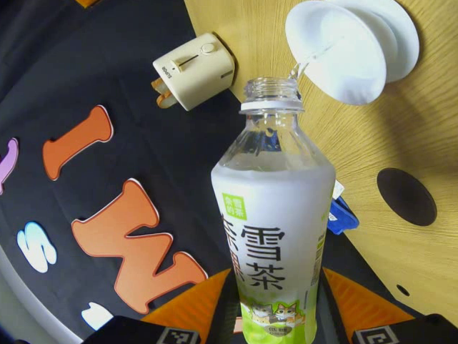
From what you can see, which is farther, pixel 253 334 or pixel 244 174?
pixel 253 334

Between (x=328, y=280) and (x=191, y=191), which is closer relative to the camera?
(x=328, y=280)

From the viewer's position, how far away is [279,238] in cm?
8.6

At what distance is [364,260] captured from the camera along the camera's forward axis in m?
0.51

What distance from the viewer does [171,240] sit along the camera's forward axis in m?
0.58

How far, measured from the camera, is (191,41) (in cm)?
41.8

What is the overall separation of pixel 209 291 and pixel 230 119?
1.723ft

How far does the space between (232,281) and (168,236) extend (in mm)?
498

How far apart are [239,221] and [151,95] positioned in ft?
1.92

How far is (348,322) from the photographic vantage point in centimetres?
6.6

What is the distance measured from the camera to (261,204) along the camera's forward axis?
0.08 metres

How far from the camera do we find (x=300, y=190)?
80 millimetres

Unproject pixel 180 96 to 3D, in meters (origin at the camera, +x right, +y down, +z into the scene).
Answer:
(-0.110, -0.182, 0.461)

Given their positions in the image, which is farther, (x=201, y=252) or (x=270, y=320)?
(x=201, y=252)

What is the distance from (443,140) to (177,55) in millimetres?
479

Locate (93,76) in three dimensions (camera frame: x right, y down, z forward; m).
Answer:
(-0.434, -0.324, 0.554)

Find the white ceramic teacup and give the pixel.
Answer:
[344, 54]

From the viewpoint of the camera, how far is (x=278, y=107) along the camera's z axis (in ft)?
0.29

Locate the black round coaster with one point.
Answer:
(406, 197)

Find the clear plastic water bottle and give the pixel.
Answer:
(274, 214)
